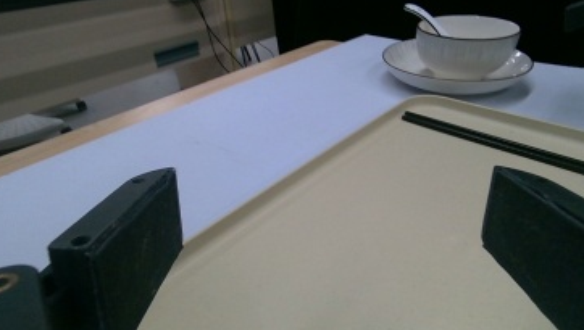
Operator: What depth would a depth sensor at the camera report for the spot at column 118, row 148?
Robot: 14.3 in
Operator: Q: distance between the spot at column 228, row 313 and the spot at column 257, row 306?
Robot: 0.6 in
Operator: Estimate the camera's range to the spot at column 263, row 211.
Robot: 10.4 in
Operator: If I'm looking through this camera, how far away is the spot at column 228, row 313?
Robot: 7.8 in
